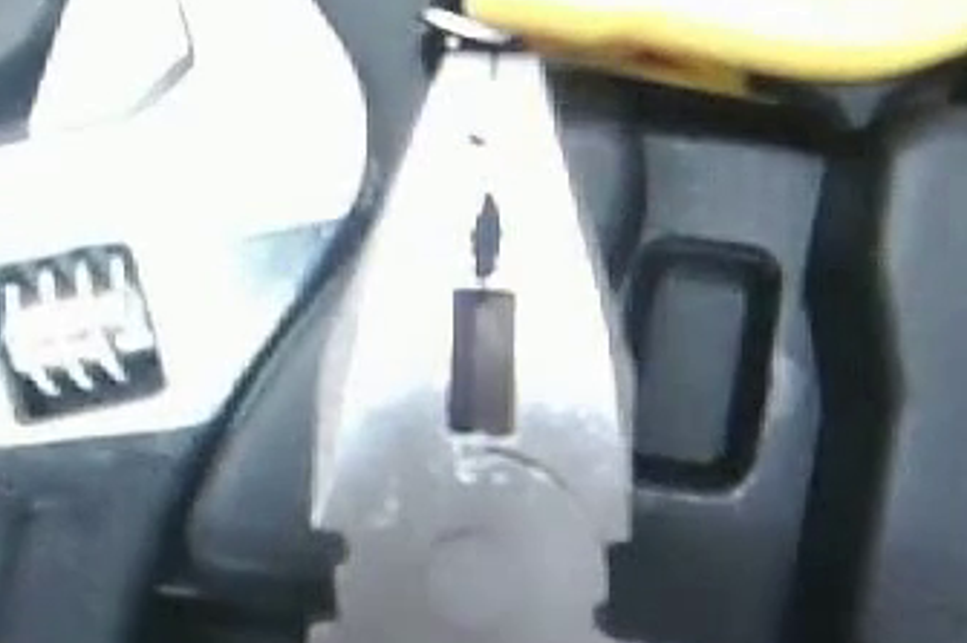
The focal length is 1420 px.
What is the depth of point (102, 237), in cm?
13.9
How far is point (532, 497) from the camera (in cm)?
11.4
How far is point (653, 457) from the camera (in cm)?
15.2
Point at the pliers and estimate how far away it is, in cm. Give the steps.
Pixel: (471, 477)
Endpoints: (316, 421), (627, 431)
Span in the image = sqrt((627 - 316)^2 + (431 - 421)^2) = 311 px
True span: about 2.5 cm
Distance from the camera = focal length * true span / span in the image = 1420 * 2.5 / 311 = 11.4 cm
